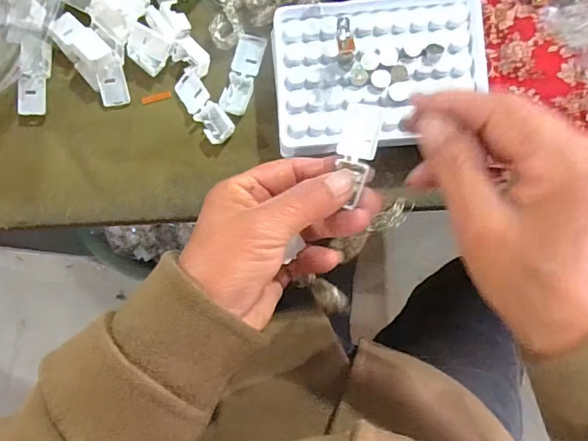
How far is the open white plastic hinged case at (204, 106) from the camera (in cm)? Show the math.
Endpoints: (180, 77), (227, 140)
Physical size ≈ 5.5 cm
Size in pixels = √((227 - 180)² + (140 - 77)²) = 79 px
Focal length ≈ 460 px
Depth = focal length · physical size / size in pixels = 460 · 5.5 / 79 = 32.0 cm
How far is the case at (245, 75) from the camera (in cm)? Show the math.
Endpoints: (255, 36), (230, 114)
Physical size ≈ 5.8 cm
Size in pixels = √((255 - 230)² + (114 - 36)²) = 82 px
Depth = focal length · physical size / size in pixels = 460 · 5.8 / 82 = 32.5 cm
